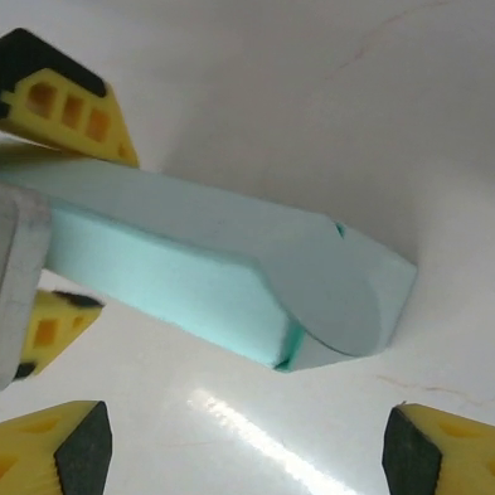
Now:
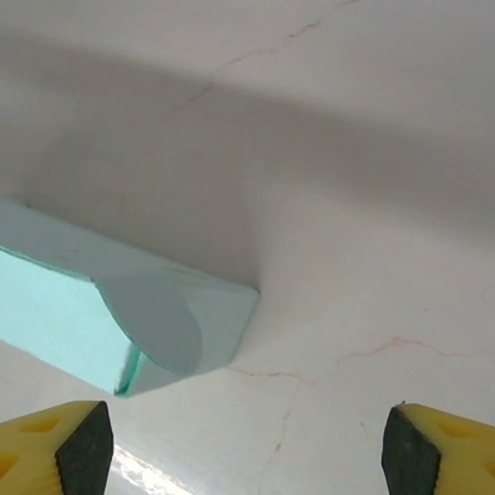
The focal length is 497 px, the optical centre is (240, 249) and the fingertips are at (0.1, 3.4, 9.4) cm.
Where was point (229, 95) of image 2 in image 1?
[387, 58]
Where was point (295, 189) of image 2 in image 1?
[464, 167]
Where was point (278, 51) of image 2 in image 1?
[450, 2]
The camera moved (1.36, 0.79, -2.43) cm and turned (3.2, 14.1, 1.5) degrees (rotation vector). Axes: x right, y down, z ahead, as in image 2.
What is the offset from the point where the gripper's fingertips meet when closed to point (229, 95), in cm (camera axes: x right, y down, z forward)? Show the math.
Match in image 1: (387, 58)
Lens distortion: small
Without the rotation = (387, 58) rotated by (-3.2, -14.1, -1.5) degrees = (255, 94)
Disparity in x = 255 − 229 = 26 px
Pixels from centre = 255 − 240 = 15 px
Depth = (focal length × move right − pixels from centre × move ahead) ÷ disparity = (497 × 1.36 − 15 × (-2.43)) ÷ 26 = (675.92 − (-36.45)) ÷ 26 = 712.37 ÷ 26 = 27.4 cm
Right of the camera = (x − centre x) × depth ÷ focal length = (229 − 240) × 27.4 ÷ 497 = -0.6 cm
Down from the camera = (y − centre y) × depth ÷ focal length = (95 − 249) × 27.4 ÷ 497 = -8.5 cm
Offset = (right, down, depth) − fingertips = (-0.6, -8.5, 27.4) − (0.1, 3.4, 9.4) = (-0.7, -11.9, 18.0) cm
Between the fingers? no
